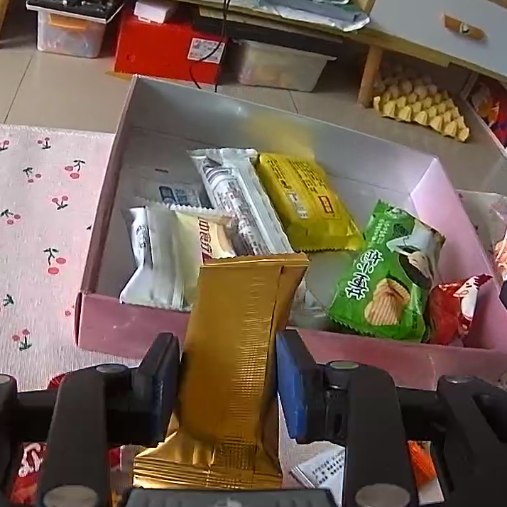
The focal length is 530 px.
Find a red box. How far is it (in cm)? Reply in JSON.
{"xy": [165, 51], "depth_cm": 101.9}
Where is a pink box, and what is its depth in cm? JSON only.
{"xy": [165, 121], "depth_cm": 36.7}
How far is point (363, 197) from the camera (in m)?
0.400
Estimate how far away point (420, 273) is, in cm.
28.5
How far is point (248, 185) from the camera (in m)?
0.317
